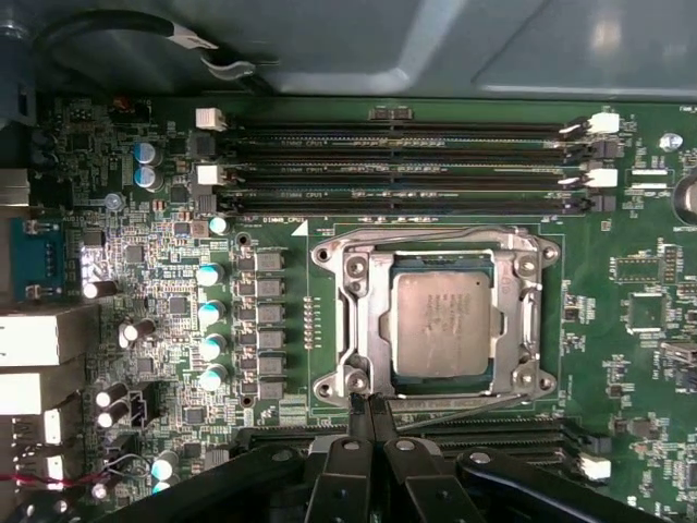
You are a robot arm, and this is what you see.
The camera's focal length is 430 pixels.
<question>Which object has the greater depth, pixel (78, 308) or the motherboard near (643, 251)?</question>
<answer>motherboard near (643, 251)</answer>
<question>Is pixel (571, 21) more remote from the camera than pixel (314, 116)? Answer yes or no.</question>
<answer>No.</answer>
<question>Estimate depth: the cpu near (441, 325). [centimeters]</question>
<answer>17.5</answer>
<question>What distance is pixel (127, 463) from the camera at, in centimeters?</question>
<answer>17.4</answer>
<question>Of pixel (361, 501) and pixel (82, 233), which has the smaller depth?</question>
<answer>pixel (361, 501)</answer>
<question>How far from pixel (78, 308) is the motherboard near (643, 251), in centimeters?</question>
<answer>23.3</answer>
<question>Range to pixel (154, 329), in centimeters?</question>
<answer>17.7</answer>
